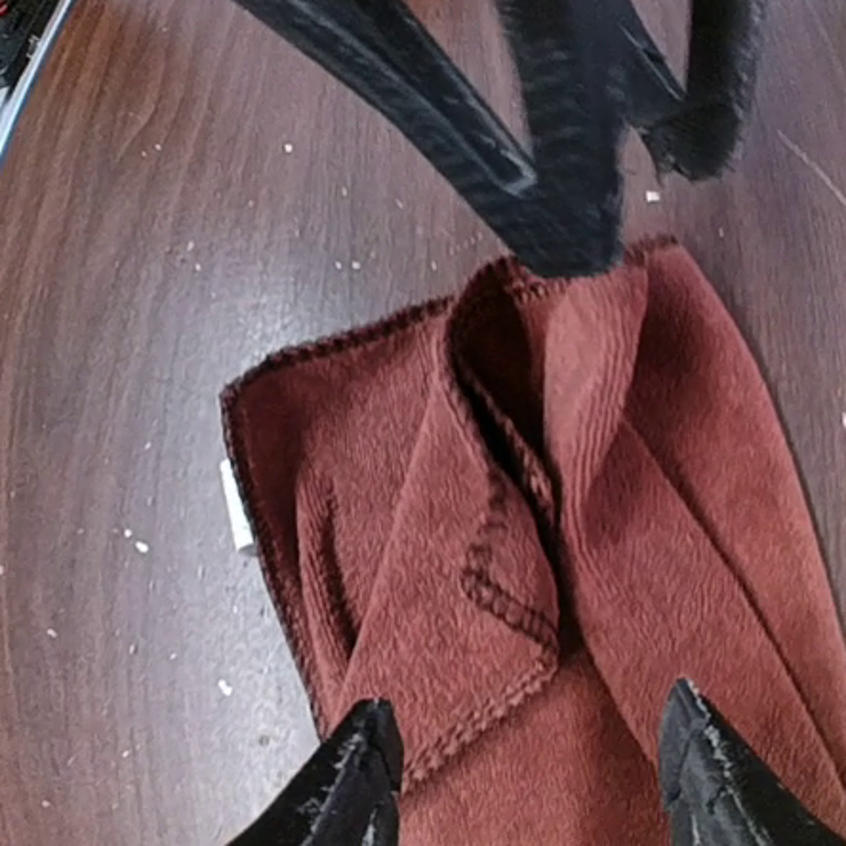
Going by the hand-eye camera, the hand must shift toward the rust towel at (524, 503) up.
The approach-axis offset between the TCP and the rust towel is four centimetres.
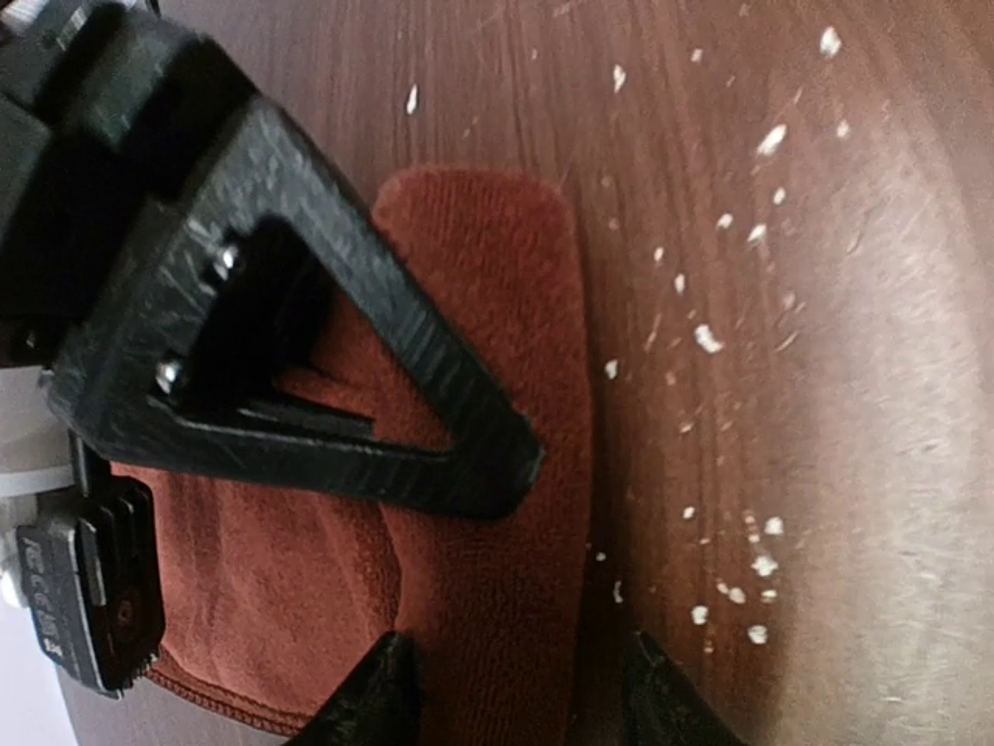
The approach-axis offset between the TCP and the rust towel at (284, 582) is four centimetres.
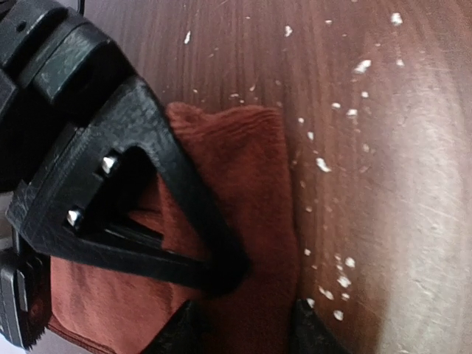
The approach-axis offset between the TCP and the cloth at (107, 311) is two centimetres.
